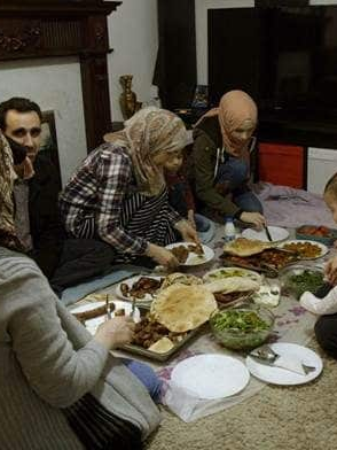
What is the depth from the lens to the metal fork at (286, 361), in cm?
197.2
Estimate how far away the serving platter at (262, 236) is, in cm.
310.0
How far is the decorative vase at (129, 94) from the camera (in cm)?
442.2
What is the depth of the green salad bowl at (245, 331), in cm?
204.3
